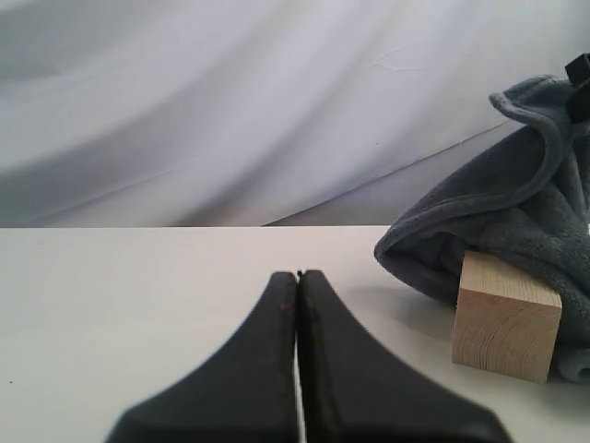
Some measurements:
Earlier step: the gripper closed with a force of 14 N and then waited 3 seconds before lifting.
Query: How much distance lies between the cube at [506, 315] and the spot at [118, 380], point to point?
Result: 0.284 m.
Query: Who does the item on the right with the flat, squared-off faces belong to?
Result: The photo can't tell me who owns it.
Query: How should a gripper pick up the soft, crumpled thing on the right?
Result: Pinch a raised fold gently and lift slowly so it doesn't drag the block along.
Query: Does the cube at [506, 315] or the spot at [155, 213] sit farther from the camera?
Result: The spot at [155, 213].
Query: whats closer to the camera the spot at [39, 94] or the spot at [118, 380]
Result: The spot at [118, 380].
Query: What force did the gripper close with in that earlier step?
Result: 14 N
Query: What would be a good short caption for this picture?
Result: Wooden block beside rumpled grey fabric
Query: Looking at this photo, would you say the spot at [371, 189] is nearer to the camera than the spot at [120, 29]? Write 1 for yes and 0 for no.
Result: 0
